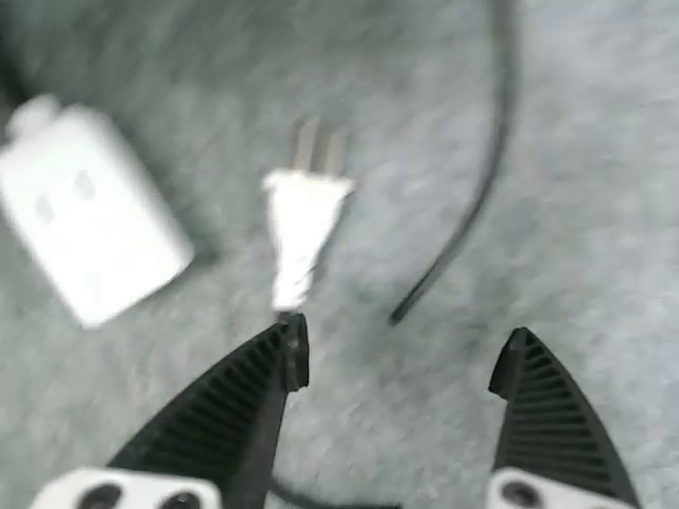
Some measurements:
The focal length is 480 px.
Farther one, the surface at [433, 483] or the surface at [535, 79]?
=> surface at [433, 483]
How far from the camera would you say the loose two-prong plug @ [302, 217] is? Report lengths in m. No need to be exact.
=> 0.15
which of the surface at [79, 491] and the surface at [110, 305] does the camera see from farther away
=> surface at [110, 305]
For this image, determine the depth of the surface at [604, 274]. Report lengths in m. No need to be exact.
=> 0.18
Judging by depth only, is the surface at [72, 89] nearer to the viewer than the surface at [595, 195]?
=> yes
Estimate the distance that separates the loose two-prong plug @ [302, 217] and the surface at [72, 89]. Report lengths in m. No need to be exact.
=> 0.07
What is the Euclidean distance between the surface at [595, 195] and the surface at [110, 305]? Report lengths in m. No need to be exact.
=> 0.16
